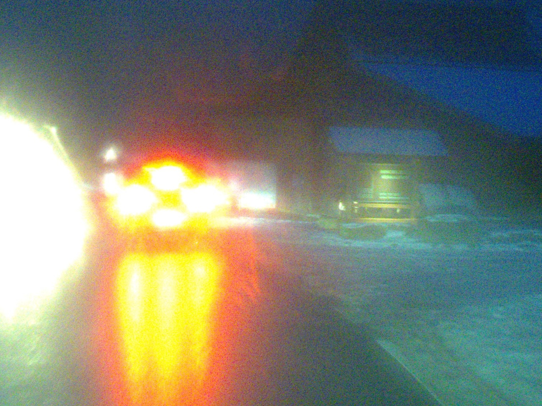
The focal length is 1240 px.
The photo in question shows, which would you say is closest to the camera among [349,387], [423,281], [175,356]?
[349,387]

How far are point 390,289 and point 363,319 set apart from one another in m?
3.36

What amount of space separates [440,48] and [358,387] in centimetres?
4066

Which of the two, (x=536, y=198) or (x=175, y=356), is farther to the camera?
(x=536, y=198)

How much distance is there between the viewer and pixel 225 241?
2582 cm

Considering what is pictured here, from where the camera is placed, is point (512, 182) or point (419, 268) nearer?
point (419, 268)

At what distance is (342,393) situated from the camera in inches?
345

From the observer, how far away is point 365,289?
642 inches

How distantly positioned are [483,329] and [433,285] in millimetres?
5729

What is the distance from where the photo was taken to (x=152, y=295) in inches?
1013

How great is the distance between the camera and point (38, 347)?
1099 centimetres

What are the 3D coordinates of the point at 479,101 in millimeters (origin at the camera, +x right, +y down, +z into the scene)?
(6338, -3052, 37528)

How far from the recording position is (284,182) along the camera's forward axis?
55543 millimetres

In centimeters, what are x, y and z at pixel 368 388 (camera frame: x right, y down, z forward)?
(71, 136, 910)

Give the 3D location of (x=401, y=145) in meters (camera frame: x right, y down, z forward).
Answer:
(3.32, -1.46, 31.51)

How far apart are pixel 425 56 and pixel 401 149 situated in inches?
654

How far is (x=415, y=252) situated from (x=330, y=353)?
44.8ft

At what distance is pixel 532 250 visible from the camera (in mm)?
25277

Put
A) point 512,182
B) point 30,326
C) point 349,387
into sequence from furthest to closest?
point 512,182 > point 30,326 > point 349,387

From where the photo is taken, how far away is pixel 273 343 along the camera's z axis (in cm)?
1135

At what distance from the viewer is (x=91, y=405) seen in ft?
26.7

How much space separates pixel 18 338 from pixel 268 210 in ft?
144

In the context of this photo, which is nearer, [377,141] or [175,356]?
[175,356]
